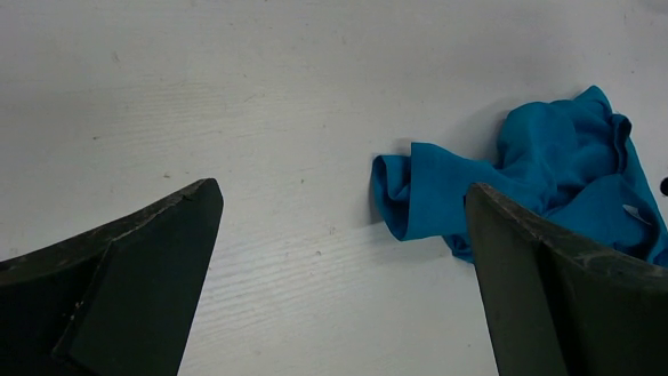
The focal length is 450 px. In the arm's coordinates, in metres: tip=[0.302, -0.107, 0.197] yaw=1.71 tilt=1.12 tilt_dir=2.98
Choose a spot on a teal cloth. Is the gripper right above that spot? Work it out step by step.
Teal cloth: at (569, 166)
Where the gripper would land: (214, 200)
Offset right in the image: about 0.314 m
Offset up in the image: about 0.035 m
Image right, in the arm's axes = (cos(yaw), sin(yaw)) = (cos(1.71), sin(1.71)) = (-0.139, 0.990)
Image up, in the arm's axes = (-sin(yaw), cos(yaw)) = (-0.990, -0.139)
Move = offset right * image right + offset up * image up = 0.314 * (-0.139, 0.990) + 0.035 * (-0.990, -0.139) = (-0.078, 0.306) m
New position = tip + move = (0.302, -0.107) + (-0.078, 0.306) = (0.224, 0.199) m
Distance to move = sqrt((-0.078)^2 + 0.306^2) = 0.316 m
Lined up (within 0.02 m)? 0.316 >= 0.02, so no
